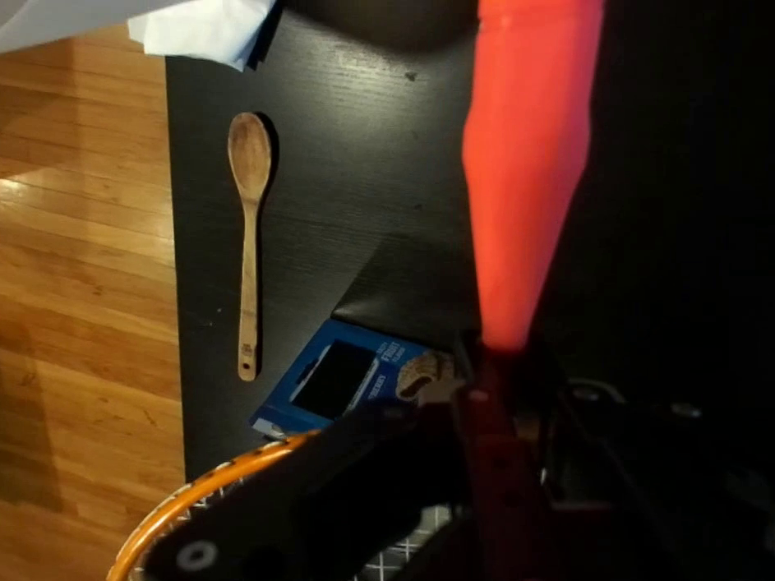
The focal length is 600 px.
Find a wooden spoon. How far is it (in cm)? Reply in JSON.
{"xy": [250, 138], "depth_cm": 58.4}
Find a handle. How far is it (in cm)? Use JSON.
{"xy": [250, 269], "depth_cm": 64.8}
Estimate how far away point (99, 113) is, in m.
1.504
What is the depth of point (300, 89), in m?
0.561
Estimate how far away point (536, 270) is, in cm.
14.4
